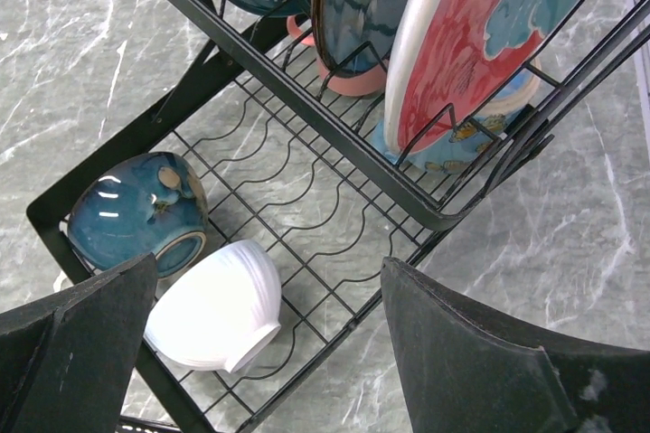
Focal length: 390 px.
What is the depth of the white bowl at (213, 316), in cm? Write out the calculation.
True span ≈ 10.5 cm
Edges: (172, 360), (273, 263)
Apparent span = √((273 − 172)² + (360 − 263)²) = 140 px
Depth = focal length × true span ÷ apparent span = 390 × 10.5 ÷ 140 = 29.2 cm
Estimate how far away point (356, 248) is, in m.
0.392
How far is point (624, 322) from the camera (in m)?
0.354
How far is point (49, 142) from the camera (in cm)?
47.3
